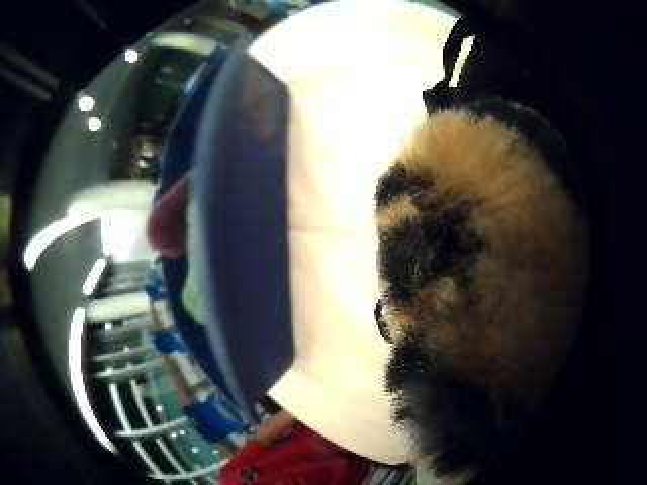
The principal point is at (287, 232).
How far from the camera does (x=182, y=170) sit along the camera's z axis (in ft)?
0.801

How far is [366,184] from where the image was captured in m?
0.111

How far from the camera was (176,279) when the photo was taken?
0.238 meters

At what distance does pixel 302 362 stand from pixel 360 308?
120 mm

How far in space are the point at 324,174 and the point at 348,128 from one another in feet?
0.157

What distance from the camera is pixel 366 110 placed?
0.337ft

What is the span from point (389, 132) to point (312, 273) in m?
0.140

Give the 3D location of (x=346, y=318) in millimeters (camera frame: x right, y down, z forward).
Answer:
(53, 77, 124)

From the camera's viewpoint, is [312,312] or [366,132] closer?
[366,132]

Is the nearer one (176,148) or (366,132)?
(366,132)

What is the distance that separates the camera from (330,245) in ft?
0.439

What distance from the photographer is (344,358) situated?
12.5 cm

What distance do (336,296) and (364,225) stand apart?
67 millimetres

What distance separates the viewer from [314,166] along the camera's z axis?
0.141 meters

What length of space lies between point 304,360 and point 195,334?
0.210 metres

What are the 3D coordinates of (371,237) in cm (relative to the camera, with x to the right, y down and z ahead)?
(6.3, 0.4, 11.1)

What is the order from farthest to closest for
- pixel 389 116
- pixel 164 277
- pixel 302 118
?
pixel 164 277
pixel 302 118
pixel 389 116

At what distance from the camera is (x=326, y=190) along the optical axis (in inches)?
5.28

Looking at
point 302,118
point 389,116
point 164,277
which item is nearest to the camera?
point 389,116

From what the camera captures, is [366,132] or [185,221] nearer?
[366,132]

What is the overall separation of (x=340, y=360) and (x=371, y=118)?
230 mm

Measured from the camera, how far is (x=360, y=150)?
0.111 m

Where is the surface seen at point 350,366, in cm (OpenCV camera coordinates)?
(6.4, 13.7, 12.0)
